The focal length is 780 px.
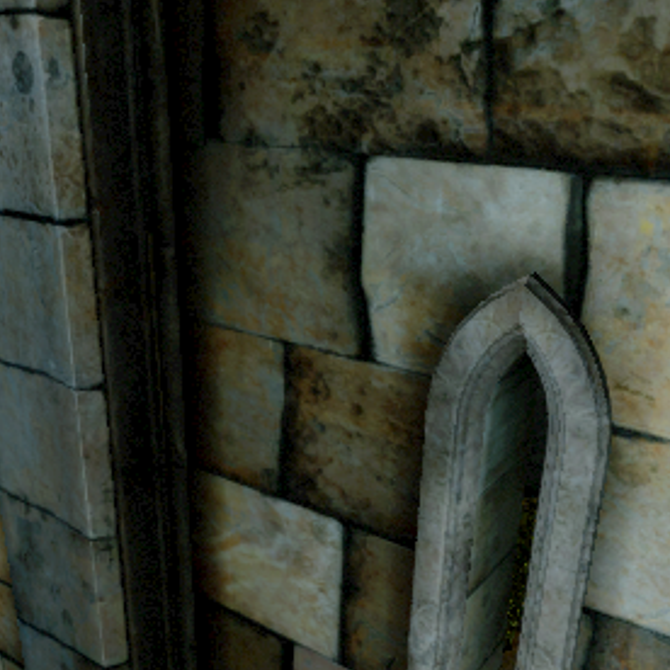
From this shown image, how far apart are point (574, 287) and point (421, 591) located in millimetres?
779

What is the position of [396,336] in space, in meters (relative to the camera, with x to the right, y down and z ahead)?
(0.14, 0.01, 1.69)

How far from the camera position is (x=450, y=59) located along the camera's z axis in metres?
1.49

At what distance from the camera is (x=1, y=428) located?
2371 millimetres

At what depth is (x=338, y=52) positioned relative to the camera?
5.36 ft

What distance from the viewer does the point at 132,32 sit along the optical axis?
1.91 metres

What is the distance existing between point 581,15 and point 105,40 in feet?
3.71

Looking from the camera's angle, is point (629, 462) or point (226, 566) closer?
point (629, 462)

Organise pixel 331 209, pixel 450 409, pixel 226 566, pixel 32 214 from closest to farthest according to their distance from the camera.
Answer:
1. pixel 450 409
2. pixel 331 209
3. pixel 32 214
4. pixel 226 566

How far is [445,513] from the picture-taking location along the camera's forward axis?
1.66m

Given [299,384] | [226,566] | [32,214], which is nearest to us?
[299,384]

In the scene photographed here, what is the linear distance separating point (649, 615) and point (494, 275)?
0.74 m

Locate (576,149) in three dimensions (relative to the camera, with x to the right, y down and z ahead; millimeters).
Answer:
(425, -318, 1388)

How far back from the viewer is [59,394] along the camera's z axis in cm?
215

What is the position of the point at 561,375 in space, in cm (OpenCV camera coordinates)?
(42, 8, 143)

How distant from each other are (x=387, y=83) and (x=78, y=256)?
92cm

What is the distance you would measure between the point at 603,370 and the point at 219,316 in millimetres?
978

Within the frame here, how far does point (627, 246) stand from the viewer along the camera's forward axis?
1366 millimetres

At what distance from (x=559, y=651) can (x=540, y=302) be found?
737 millimetres

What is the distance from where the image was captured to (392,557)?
183 centimetres

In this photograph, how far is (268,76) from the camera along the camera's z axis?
5.74 feet

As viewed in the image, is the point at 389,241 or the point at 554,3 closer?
the point at 554,3
